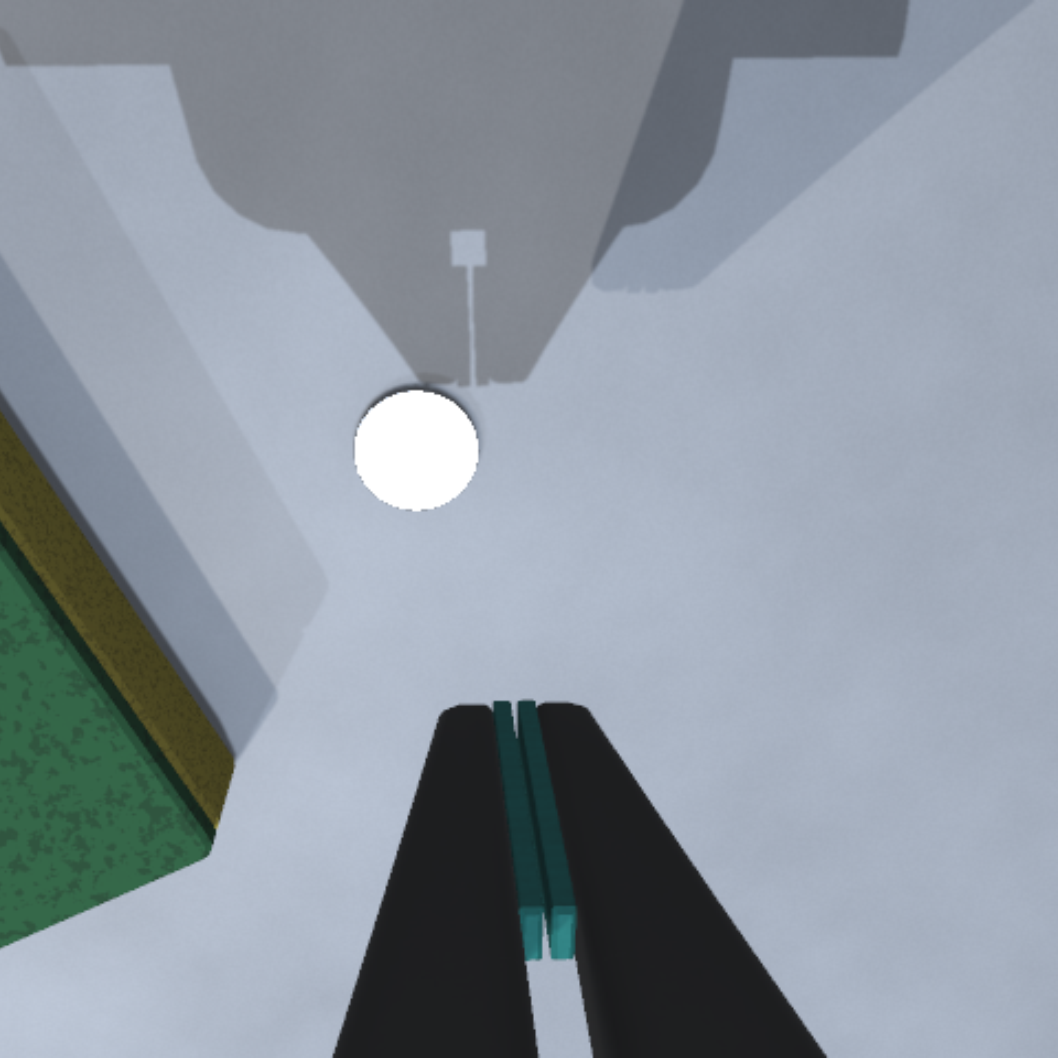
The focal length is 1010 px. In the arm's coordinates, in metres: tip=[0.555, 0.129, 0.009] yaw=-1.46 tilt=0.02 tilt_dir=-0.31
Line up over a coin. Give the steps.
Coin: at (415, 448)
Spot straight below the gripper: (476, 511)
Gap right in the picture ≈ -0.012 m
Gap up in the picture ≈ 0.013 m
Picture right, in the arm's axes = (cos(yaw), sin(yaw)) = (cos(-1.46), sin(-1.46)) = (0.111, -0.994)
Picture up, in the arm's axes = (-sin(yaw), cos(yaw)) = (0.994, 0.111)
Move = gap right × picture right + gap up × picture up = -0.012 × (0.111, -0.994) + 0.013 × (0.994, 0.111) = (0.012, 0.013) m
Goal = tip + move = (0.555, 0.129) + (0.012, 0.013) = (0.567, 0.142) m
Distance to move = √(0.012² + 0.013²) = 0.018 m
Lined up already (within 0.02 m)? 0.018 < 0.02, so yes
